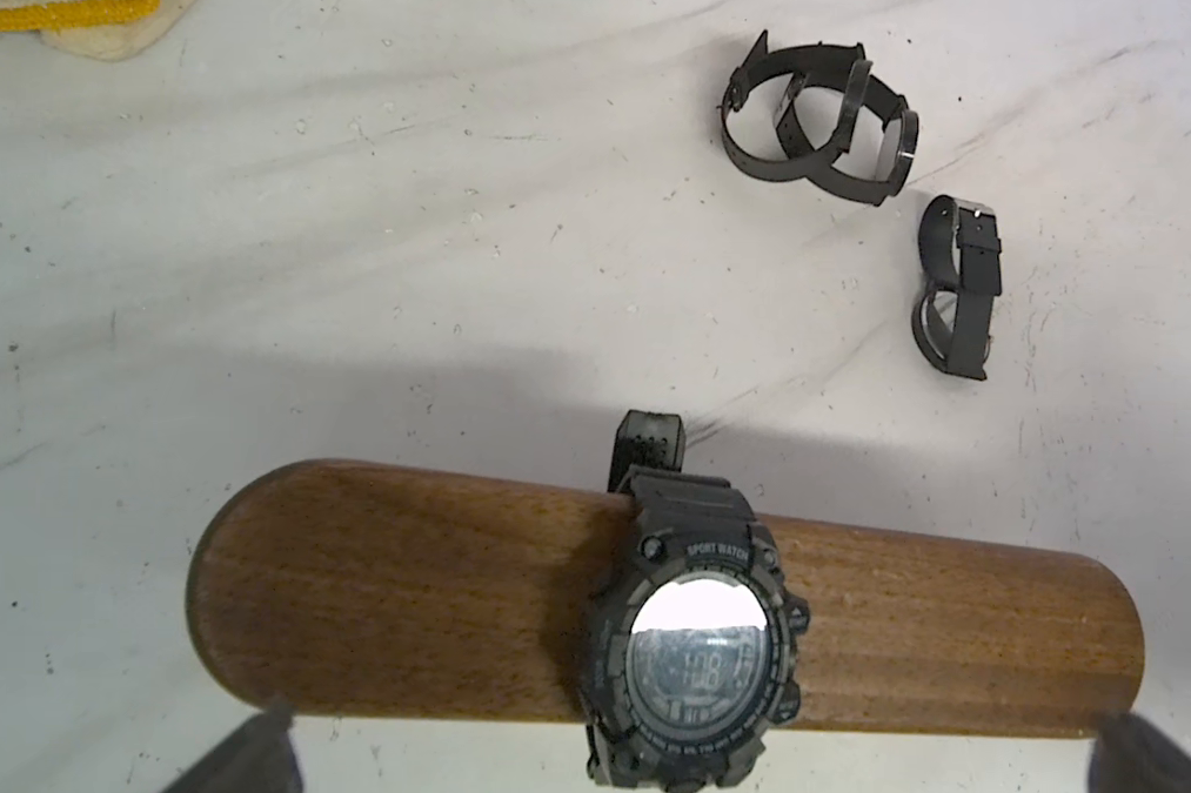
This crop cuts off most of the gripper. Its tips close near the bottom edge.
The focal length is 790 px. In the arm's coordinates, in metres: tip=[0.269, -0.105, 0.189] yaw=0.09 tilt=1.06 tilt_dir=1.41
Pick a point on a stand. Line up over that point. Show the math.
Stand: pixel (423, 582)
Going straight down, the gripper lands at: (471, 792)
Offset right in the image ~ -0.028 m
Offset up in the image ~ 0.035 m
Image right, in the arm's axes = (cos(yaw), sin(yaw)) = (cos(0.09), sin(0.09)) = (0.996, 0.090)
Image up, in the arm's axes = (-sin(yaw), cos(yaw)) = (-0.090, 0.996)
Move = offset right * image right + offset up * image up = -0.028 * (0.996, 0.090) + 0.035 * (-0.090, 0.996) = (-0.031, 0.032) m
New position = tip + move = (0.269, -0.105) + (-0.031, 0.032) = (0.238, -0.073) m
Distance to move = sqrt((-0.031)**2 + 0.032**2) = 0.045 m
Lined up before moving (within 0.02 m)? 0.045 >= 0.02, so no
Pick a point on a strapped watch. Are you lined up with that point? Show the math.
Strapped watch: pixel (694, 654)
Going straight down, the gripper lands at: (471, 792)
Offset right in the image ~ 0.029 m
Offset up in the image ~ 0.022 m
Image right, in the arm's axes = (cos(yaw), sin(yaw)) = (cos(0.09), sin(0.09)) = (0.996, 0.090)
Image up, in the arm's axes = (-sin(yaw), cos(yaw)) = (-0.090, 0.996)
Move = offset right * image right + offset up * image up = 0.029 * (0.996, 0.090) + 0.022 * (-0.090, 0.996) = (0.027, 0.025) m
New position = tip + move = (0.269, -0.105) + (0.027, 0.025) = (0.296, -0.080) m
Distance to move = sqrt(0.027**2 + 0.025**2) = 0.037 m
Lined up (within 0.02 m)? 0.037 >= 0.02, so no
